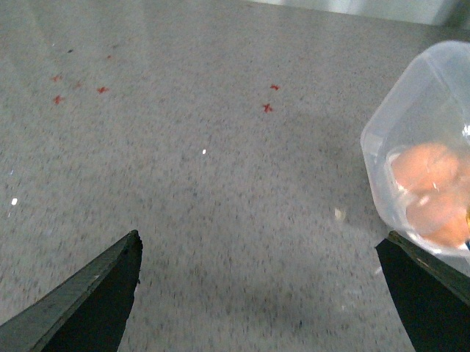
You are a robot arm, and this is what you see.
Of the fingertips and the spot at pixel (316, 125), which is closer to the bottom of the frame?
The fingertips are closer to the bottom edge than the spot at pixel (316, 125).
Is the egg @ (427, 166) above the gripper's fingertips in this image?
Yes.
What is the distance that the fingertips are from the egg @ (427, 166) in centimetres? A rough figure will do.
18 cm in a straight line.
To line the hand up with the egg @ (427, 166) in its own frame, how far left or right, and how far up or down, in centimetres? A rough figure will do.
Move 14 cm to the right and 3 cm down.
